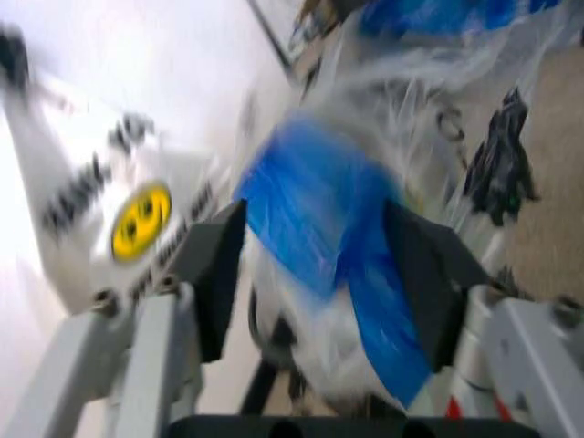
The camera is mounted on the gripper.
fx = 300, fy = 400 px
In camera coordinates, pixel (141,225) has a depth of 46.2 cm.
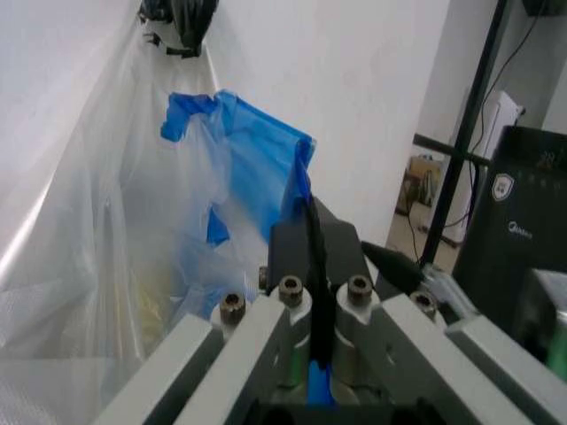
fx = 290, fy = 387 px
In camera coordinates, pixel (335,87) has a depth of 41.5 cm.
